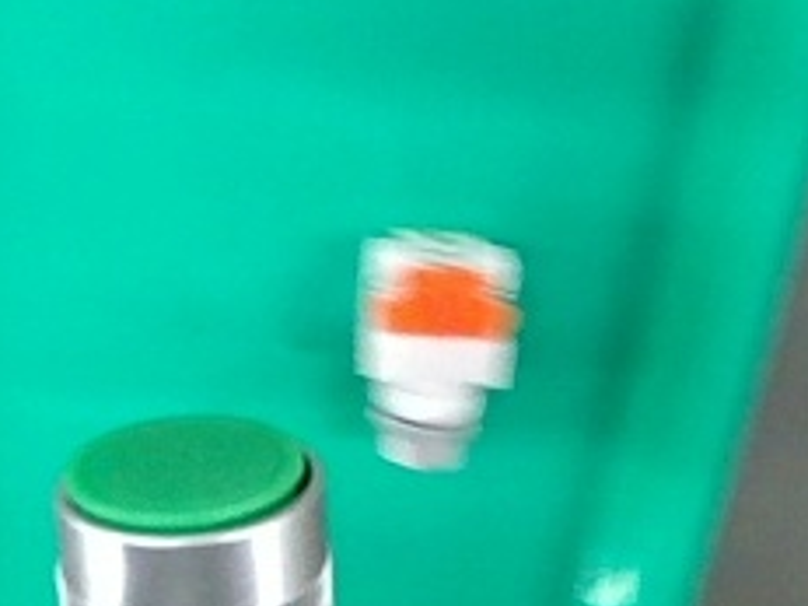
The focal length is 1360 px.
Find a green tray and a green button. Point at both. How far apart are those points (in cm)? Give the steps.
Green tray: at (162, 12), depth ≈ 35.9 cm
Green button: at (176, 471), depth ≈ 14.4 cm
Difference across the image ≈ 9.9 cm
Depth difference = 35.9 - 14.4 = 21.5 cm
Straight-line distance = sqrt(difference across the image^2 + depth difference^2) = sqrt(9.9^2 + 21.5^2) = 23.7 cm
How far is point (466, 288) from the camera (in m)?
0.36
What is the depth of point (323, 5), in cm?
35.8
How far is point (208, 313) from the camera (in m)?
0.40
